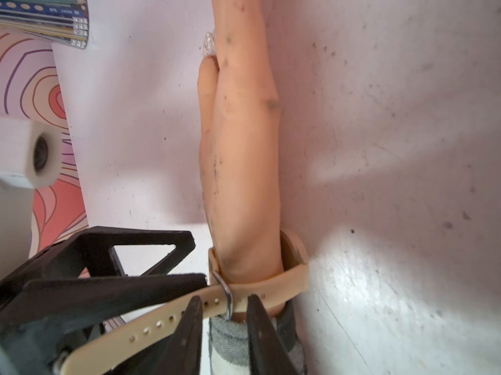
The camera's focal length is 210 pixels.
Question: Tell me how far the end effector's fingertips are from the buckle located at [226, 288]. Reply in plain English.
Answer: Right now, the buckle located at [226, 288] is 1.2 cm from the gripper tips.

